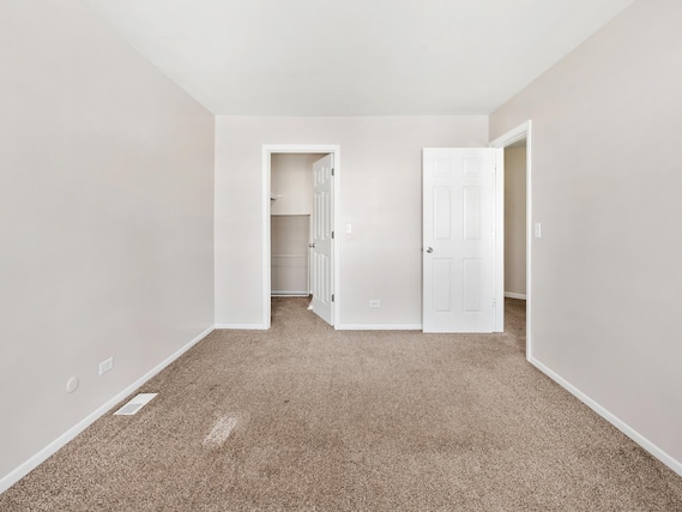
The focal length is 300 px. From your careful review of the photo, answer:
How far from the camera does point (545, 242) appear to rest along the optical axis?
7.93 ft

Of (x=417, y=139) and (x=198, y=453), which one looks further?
(x=417, y=139)

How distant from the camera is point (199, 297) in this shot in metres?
3.21

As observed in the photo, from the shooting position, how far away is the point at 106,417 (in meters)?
1.90

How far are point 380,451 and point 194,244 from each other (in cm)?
256

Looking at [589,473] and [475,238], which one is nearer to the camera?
[589,473]

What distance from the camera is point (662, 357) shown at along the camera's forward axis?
1.51 meters

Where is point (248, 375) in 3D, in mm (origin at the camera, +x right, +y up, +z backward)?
(-738, -963, -2434)

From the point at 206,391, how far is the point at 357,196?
96.1 inches

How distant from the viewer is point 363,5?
174 centimetres

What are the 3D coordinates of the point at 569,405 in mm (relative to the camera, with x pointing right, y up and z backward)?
(1528, -999, -1979)

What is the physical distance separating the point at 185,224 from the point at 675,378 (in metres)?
3.57

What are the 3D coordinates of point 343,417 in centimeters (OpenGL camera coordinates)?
(2, -100, -186)

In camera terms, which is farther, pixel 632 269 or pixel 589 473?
pixel 632 269

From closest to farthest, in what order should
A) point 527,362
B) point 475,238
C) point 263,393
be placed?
point 263,393
point 527,362
point 475,238

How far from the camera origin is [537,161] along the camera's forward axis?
2.51 m

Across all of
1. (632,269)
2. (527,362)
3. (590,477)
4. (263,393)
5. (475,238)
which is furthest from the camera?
(475,238)

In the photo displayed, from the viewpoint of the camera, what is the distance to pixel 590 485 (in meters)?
1.34

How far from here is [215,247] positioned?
11.7 feet

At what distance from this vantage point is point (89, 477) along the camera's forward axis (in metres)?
1.43

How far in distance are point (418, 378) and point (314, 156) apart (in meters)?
3.93

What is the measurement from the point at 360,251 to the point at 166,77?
2444 mm

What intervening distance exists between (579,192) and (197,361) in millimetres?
3317
